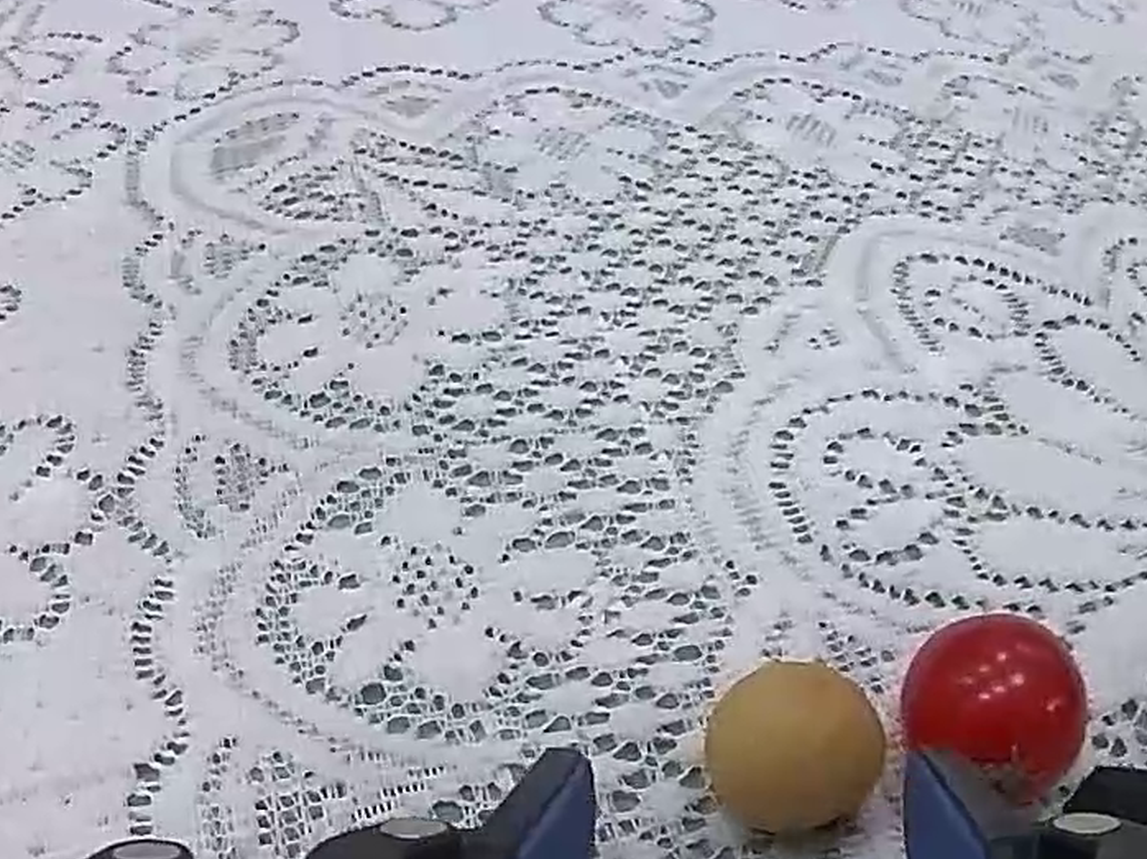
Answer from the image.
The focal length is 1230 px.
**Check whether the width of the tan round fruit @ x=792, y=739 is under 43 mm.**
Yep

**How far off is the tan round fruit @ x=792, y=739 from the red fruit @ x=993, y=689 (millimetres)?**
~33 mm

**What's the depth of the tan round fruit @ x=792, y=739 in this frame (millimetres)?**
~173 mm

**How far off is the red fruit @ x=993, y=689 from whoever took this picture (millimetres)?**
~183 mm

